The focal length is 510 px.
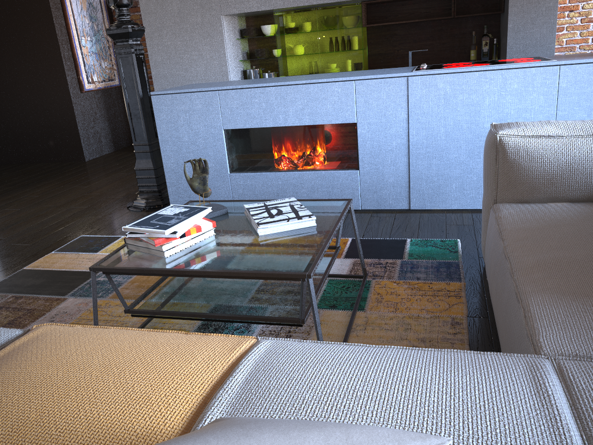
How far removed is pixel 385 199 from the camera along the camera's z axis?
3244 millimetres

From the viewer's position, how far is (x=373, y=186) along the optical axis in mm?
3235

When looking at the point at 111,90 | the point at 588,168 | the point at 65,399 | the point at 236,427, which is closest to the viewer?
the point at 236,427

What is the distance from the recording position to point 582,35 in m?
5.23

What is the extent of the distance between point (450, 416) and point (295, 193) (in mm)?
2581

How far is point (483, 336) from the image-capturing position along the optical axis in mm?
1844

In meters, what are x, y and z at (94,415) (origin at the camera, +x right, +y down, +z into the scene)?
(-0.38, 0.36, 0.97)

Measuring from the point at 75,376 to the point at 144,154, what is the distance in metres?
2.88

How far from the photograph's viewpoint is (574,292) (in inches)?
51.8

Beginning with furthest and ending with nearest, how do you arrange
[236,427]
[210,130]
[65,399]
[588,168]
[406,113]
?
[210,130]
[406,113]
[588,168]
[65,399]
[236,427]

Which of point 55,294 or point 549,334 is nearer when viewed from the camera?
point 549,334

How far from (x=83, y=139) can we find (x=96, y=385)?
5448mm

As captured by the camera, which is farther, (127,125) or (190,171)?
(127,125)

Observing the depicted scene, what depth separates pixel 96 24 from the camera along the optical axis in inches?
239

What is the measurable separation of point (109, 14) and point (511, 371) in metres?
6.70

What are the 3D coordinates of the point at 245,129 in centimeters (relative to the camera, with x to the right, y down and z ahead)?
(-33, -63, 334)

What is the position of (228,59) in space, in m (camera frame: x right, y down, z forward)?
(-0.74, -1.80, 5.57)

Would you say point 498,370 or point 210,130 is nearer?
point 498,370

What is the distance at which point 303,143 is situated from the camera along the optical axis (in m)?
3.27

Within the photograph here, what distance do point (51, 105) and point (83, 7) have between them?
118 cm

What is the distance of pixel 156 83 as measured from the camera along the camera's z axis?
585 cm

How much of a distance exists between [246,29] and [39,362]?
5237 mm

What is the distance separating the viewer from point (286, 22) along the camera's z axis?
5578 millimetres
